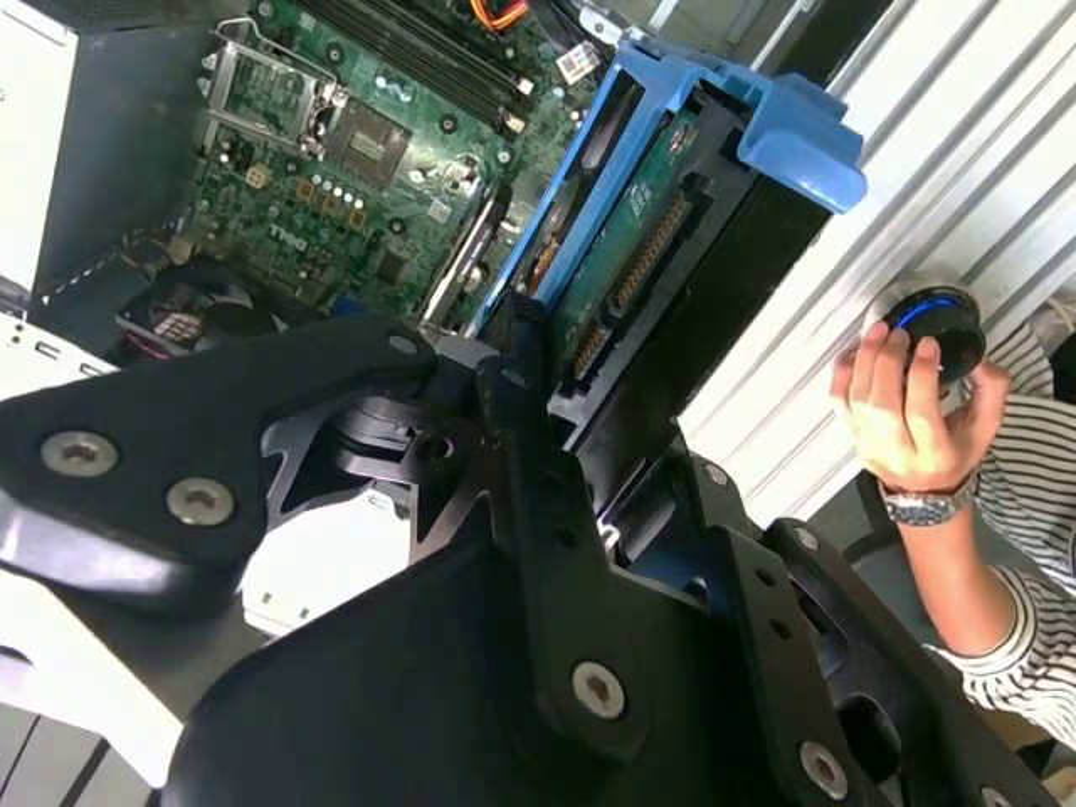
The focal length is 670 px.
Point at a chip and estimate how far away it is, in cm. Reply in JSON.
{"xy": [367, 143], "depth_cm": 41.2}
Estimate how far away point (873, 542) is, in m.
0.661
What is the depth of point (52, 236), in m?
0.316
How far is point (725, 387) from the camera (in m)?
0.515
